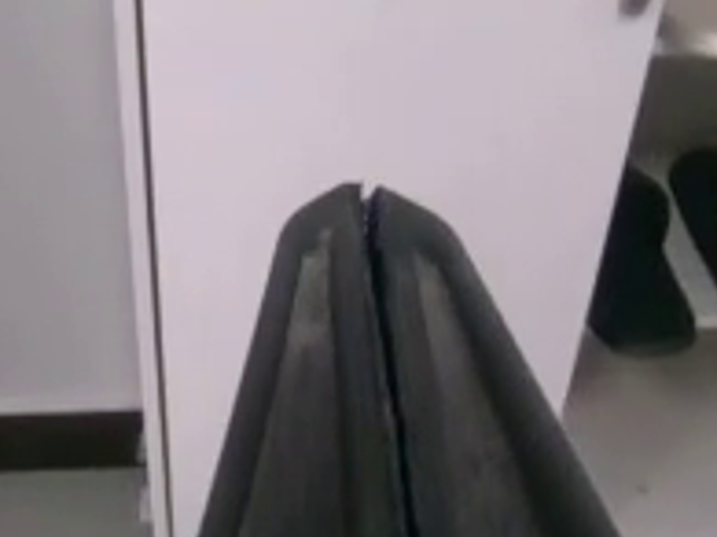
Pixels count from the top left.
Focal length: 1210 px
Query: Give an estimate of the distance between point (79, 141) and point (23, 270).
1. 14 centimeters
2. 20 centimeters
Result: 1
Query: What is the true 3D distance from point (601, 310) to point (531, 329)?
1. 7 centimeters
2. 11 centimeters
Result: 2
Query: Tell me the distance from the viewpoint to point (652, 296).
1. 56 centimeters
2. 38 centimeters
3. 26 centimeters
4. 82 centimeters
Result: 4
